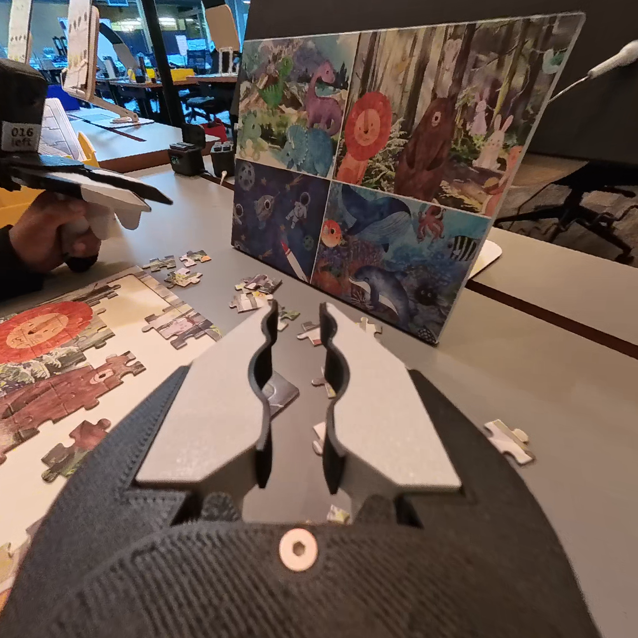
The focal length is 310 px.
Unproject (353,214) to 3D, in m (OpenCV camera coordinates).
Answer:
(0.032, -0.100, 0.310)

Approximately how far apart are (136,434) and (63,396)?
239 millimetres

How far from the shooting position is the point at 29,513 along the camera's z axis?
17.3 cm

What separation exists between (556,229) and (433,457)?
2304mm

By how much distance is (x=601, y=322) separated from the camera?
0.317 meters

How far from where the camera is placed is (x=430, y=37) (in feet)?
0.779

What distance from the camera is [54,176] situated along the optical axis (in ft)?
1.003

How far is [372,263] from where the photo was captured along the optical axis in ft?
1.011

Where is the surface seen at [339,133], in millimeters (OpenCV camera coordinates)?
(17, -170, 299)

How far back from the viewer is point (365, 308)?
0.324 m

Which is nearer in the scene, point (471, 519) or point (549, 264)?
point (471, 519)

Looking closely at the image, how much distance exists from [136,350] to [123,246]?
240mm

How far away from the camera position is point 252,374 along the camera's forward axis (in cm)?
9.0

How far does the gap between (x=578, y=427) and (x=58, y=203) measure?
0.517 m

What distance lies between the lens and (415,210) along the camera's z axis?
0.273 m

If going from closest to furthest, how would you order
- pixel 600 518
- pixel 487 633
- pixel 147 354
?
pixel 487 633 → pixel 600 518 → pixel 147 354

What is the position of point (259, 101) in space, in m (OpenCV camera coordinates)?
(-0.066, -0.236, 0.348)

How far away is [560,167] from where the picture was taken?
24.0 centimetres

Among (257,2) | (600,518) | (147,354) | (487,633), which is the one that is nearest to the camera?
(487,633)

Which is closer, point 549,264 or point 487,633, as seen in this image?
point 487,633

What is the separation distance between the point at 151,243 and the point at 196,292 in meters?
0.166

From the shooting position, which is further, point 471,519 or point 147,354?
point 147,354

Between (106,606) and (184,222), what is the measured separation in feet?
1.781
